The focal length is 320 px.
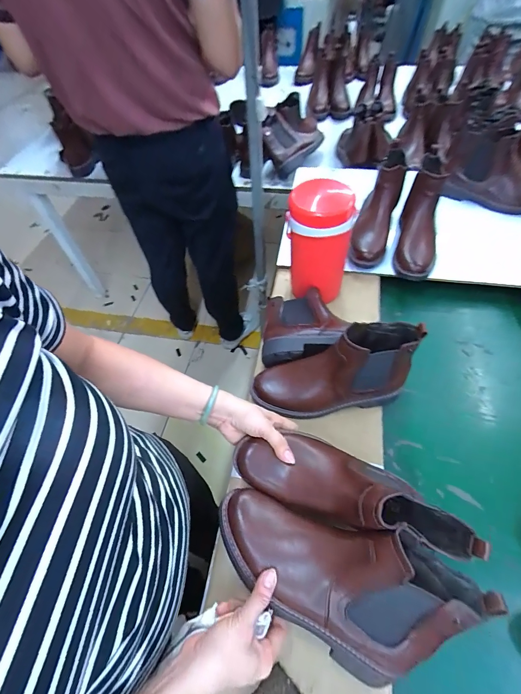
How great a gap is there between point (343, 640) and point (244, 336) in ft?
4.320

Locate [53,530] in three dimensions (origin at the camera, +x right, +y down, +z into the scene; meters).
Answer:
(-0.137, 0.121, 0.211)

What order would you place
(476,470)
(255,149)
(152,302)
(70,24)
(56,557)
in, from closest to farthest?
1. (56,557)
2. (476,470)
3. (70,24)
4. (255,149)
5. (152,302)

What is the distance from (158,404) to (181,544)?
172 mm

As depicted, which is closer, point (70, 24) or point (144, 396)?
point (144, 396)

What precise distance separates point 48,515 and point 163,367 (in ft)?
0.805

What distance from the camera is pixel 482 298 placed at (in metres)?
0.764

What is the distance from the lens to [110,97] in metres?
0.733

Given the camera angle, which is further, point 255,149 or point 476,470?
point 255,149

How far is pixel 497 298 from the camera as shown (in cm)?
75.6

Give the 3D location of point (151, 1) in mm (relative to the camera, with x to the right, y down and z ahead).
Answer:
(-201, -639, 590)

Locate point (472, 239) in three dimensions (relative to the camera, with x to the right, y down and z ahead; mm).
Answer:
(632, -321, 952)

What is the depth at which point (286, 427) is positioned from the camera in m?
0.490

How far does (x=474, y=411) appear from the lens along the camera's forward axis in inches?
23.85

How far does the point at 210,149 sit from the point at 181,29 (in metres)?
0.242

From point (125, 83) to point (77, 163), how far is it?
57.0cm

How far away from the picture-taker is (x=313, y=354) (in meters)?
0.566

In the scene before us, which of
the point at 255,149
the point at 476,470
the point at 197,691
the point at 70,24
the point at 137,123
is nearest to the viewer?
the point at 197,691

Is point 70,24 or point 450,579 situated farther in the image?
point 70,24

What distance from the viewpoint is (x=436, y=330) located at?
0.717m

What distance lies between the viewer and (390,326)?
0.502m

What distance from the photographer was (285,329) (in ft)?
1.999
